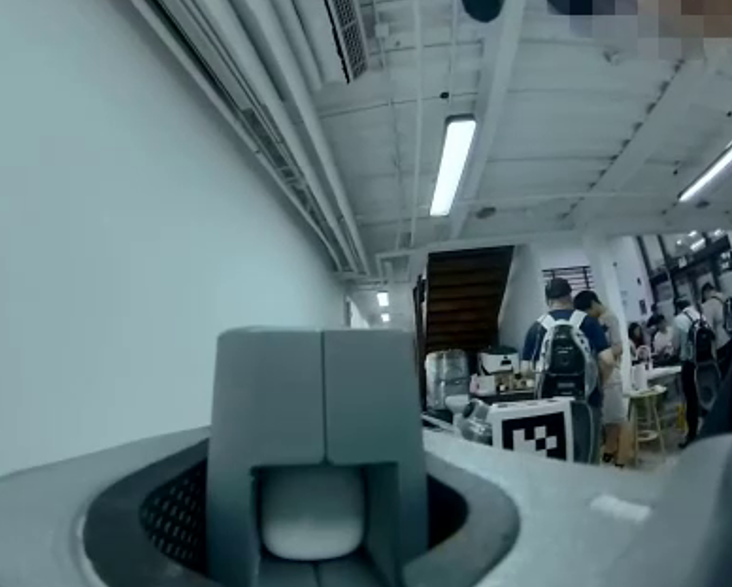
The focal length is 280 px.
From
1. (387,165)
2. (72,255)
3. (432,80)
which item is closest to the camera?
(72,255)

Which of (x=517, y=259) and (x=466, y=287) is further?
(x=466, y=287)

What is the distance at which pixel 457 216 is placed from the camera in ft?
10.57

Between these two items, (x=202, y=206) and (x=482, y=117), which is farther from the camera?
(x=482, y=117)

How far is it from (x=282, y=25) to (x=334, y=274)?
3104 mm

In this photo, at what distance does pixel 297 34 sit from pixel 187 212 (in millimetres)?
1019

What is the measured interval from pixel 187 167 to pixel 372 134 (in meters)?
1.49

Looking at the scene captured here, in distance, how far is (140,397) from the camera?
76.1 centimetres

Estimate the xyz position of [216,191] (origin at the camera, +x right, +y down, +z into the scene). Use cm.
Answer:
(-78.5, -55.1, 132.0)

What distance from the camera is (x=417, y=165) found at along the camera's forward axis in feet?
7.07

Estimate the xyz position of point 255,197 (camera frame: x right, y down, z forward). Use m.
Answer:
(-0.742, -0.668, 1.783)

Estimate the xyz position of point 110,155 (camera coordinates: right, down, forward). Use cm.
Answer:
(-84.6, -47.6, 65.7)

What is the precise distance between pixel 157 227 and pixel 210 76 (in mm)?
940

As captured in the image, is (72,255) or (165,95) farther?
(165,95)

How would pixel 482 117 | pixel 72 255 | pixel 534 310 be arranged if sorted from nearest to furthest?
pixel 72 255 < pixel 482 117 < pixel 534 310

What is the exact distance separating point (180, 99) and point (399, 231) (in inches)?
113.33

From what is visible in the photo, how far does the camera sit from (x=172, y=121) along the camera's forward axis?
965 millimetres

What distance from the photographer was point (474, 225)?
3634 mm

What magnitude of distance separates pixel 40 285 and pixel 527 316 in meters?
4.65

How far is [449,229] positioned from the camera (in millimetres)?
3570

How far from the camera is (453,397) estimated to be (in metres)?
3.94

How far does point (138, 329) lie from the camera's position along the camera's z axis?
78.5 centimetres

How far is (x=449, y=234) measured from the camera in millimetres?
3645
